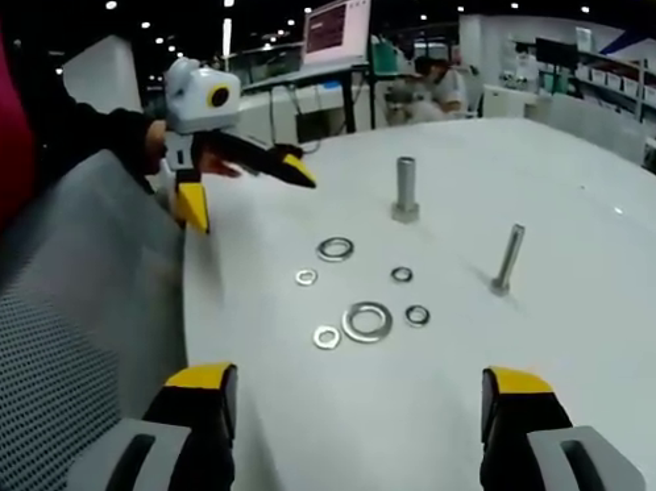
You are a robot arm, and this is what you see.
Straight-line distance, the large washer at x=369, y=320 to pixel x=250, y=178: 36.2 cm.
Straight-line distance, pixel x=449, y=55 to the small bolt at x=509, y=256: 480.3 cm.
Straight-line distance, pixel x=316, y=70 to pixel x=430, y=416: 73.3 cm.
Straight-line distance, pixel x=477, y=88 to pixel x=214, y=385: 355.9 cm.
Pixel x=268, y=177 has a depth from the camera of 45.5 cm.
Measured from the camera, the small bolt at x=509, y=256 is 17.2 cm away.
